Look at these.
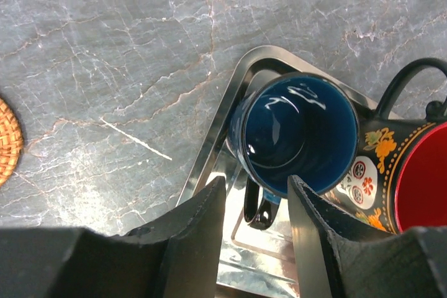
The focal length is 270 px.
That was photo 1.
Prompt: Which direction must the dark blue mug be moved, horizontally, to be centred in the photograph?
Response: left

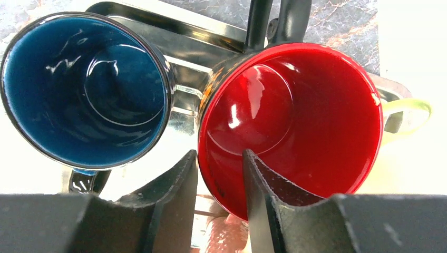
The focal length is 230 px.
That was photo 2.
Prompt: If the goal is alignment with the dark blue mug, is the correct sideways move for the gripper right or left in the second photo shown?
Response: left

